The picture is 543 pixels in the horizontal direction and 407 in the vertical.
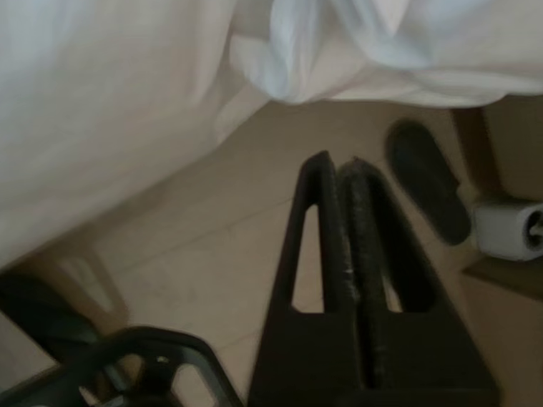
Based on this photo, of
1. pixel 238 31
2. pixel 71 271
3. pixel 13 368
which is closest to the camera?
pixel 238 31

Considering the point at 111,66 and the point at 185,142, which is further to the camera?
the point at 185,142

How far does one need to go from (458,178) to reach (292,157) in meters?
0.374

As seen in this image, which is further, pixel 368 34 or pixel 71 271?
pixel 71 271

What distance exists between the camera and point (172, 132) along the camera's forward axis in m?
0.292

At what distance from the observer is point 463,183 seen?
96.4 centimetres

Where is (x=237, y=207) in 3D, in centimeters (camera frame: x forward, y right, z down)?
(84.9, -6.1, 0.6)

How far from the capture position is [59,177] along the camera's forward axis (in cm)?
26.8

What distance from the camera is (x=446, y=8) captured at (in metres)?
0.205

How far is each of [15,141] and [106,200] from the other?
10.1 cm

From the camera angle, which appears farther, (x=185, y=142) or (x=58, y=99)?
(x=185, y=142)

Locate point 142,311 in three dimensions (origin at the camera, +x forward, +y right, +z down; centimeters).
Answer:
(82.4, -22.2, 18.6)

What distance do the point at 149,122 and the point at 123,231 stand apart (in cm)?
56.7

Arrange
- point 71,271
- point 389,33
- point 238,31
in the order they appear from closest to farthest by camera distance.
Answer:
point 389,33 < point 238,31 < point 71,271

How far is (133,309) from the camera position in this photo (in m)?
0.820

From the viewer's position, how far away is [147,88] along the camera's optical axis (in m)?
0.252

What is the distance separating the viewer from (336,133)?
0.871 metres

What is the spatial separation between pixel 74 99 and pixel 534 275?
2.922 feet

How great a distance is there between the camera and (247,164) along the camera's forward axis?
33.07 inches

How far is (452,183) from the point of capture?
3.060ft

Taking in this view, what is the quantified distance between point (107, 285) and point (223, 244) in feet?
0.669

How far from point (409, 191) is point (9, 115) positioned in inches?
31.73

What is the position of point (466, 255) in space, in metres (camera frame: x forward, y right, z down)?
(0.995, 0.433, 0.114)
